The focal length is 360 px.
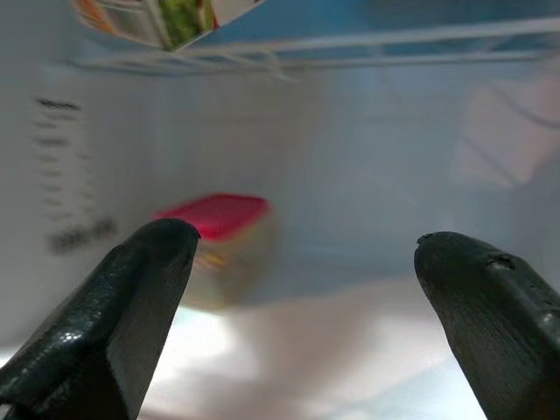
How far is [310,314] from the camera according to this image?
257 mm

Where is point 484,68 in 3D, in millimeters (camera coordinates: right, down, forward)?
(149, -100, 258)

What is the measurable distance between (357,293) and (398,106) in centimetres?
15.3

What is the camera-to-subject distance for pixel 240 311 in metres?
0.258

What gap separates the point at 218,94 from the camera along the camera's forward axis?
0.317m

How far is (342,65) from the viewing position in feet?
0.937

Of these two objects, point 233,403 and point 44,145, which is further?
point 44,145

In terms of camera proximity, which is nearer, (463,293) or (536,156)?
(463,293)

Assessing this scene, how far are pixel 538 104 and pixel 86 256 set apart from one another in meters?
0.349

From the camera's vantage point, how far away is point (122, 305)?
0.202 ft

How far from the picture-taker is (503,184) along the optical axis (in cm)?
27.9

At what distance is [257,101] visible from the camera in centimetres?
31.0

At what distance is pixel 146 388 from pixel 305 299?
0.208 meters

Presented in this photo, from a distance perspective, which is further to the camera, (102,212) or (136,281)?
(102,212)

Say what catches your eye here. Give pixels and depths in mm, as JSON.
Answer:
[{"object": "red-lidded container", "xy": [219, 234], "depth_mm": 233}]

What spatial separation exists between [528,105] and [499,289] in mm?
249

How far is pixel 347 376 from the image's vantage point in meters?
0.203

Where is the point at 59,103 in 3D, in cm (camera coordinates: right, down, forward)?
(-15.1, -7.0, 24.1)
